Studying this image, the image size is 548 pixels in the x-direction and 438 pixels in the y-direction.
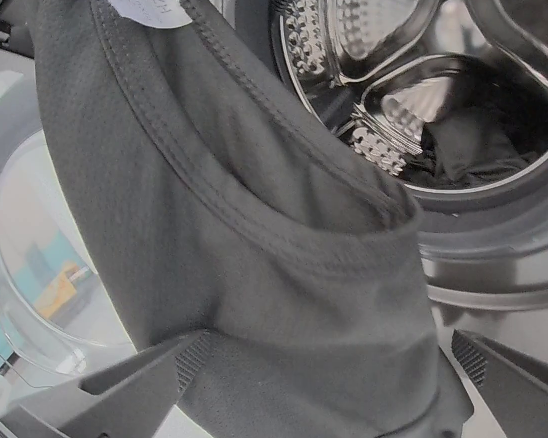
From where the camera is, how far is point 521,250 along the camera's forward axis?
137mm

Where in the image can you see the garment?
(264, 218)

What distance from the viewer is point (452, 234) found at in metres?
0.188

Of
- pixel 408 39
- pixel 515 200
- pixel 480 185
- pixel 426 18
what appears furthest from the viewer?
pixel 408 39

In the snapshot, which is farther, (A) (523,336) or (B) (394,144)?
(B) (394,144)

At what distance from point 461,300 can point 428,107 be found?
13.46 inches

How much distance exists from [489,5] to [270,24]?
11.79 inches

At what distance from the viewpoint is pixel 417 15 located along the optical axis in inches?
11.21

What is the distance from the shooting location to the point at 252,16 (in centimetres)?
20.9

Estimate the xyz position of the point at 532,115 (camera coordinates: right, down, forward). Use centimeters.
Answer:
(36.9, -14.9, 24.2)

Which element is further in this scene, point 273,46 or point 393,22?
point 393,22

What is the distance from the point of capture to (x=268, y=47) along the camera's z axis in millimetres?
251

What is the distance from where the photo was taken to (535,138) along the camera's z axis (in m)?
0.227

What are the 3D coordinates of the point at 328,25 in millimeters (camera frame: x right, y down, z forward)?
(93, -376, 419)

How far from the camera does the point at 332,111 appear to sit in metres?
0.433

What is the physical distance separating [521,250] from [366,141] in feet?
1.307

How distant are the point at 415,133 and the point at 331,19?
0.279 m

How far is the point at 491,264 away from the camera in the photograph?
17.3 cm
